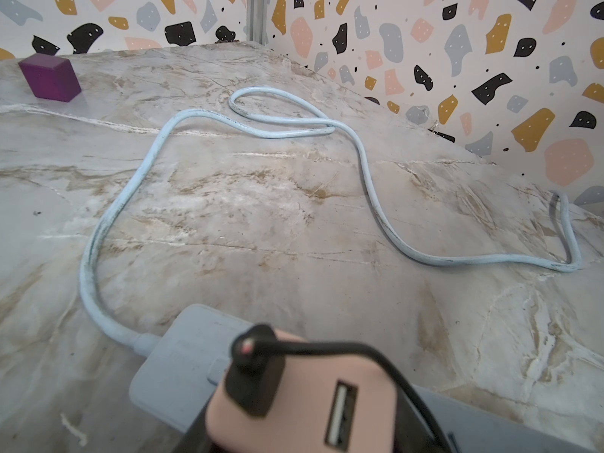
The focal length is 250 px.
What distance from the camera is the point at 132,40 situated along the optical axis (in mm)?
417

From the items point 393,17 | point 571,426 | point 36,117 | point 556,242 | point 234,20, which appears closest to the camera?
point 571,426

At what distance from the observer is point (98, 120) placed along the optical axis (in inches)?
9.92

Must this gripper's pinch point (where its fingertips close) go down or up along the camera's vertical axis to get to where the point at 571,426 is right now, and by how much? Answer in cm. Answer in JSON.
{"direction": "down", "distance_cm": 5.8}

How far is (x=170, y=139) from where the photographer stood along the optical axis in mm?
254

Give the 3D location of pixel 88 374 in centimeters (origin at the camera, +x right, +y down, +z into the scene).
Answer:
(-10.1, 6.5, 11.9)

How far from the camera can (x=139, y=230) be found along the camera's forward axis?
178 mm

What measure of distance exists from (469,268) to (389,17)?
0.413 meters

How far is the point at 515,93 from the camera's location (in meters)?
0.369

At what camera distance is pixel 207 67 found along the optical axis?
392 mm

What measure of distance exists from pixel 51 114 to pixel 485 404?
1.333 feet

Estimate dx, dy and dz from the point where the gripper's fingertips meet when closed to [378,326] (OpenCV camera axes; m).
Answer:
(0.048, 0.008, 0.070)

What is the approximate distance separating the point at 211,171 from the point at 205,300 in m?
0.122

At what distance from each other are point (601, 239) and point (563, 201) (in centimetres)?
5.5

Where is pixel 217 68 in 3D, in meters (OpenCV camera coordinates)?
(-0.129, -0.224, 0.398)

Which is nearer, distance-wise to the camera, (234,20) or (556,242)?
(556,242)

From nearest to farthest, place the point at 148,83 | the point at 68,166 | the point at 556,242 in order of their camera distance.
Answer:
the point at 68,166
the point at 556,242
the point at 148,83

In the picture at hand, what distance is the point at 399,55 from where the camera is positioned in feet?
1.435

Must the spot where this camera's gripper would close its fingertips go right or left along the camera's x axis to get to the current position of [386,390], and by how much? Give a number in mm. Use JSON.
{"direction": "right", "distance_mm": 19}

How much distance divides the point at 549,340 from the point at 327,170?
22.4 centimetres

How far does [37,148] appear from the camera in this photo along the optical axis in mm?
211

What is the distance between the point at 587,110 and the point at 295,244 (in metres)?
0.435

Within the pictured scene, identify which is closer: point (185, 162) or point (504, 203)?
point (185, 162)

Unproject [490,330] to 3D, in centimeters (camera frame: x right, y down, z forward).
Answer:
(13.7, 7.0, 17.8)

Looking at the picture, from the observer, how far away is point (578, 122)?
1.120 feet

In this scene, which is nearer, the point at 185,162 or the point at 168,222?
the point at 168,222

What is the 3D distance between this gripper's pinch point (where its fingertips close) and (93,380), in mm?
103
